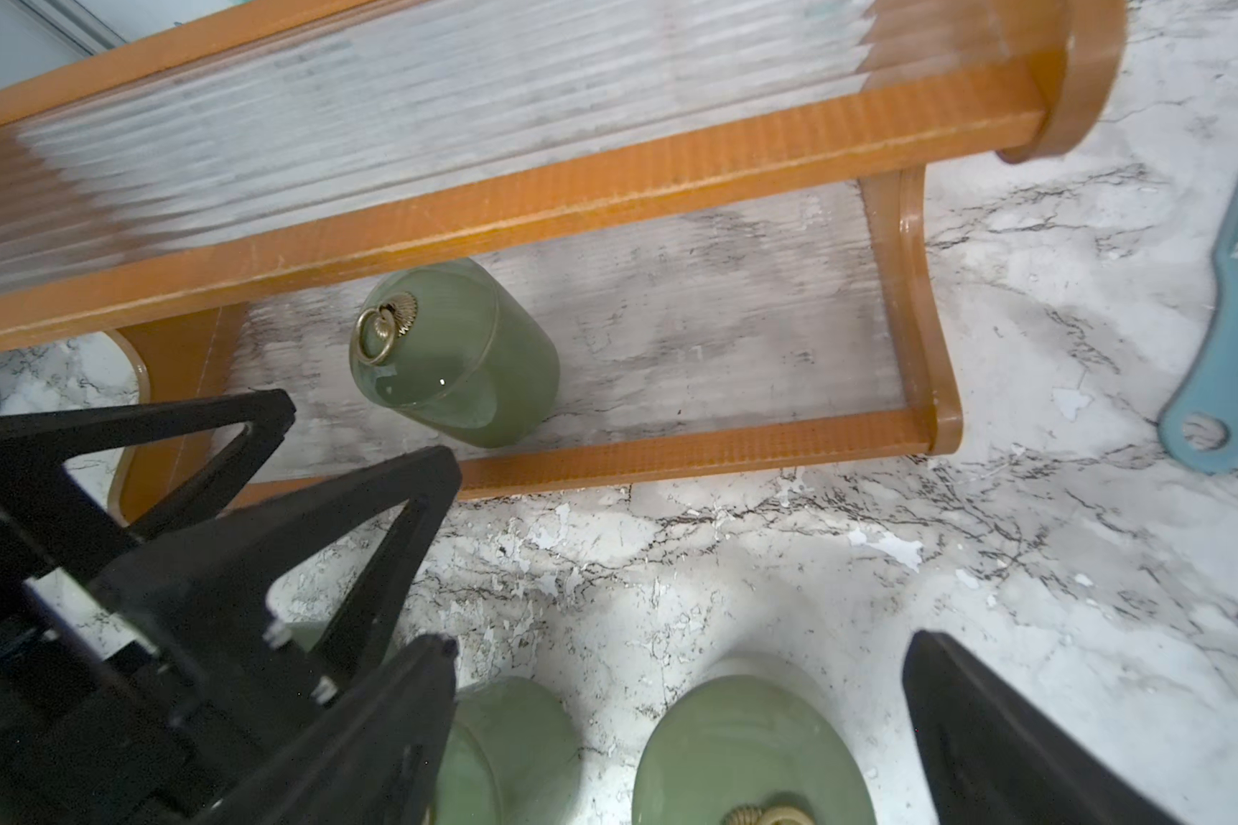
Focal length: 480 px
Edge to edge, how wide is the sage green canister near (x=451, y=353)?
Answer:
Approximately 6.8 centimeters.
Measure the sage green canister near (x=451, y=353) for me, longest side.
Answer:
Approximately 9.6 centimeters.
How far is the sage green canister near (x=451, y=353) from where the picture was taken?
Answer:
Approximately 20.3 centimeters.
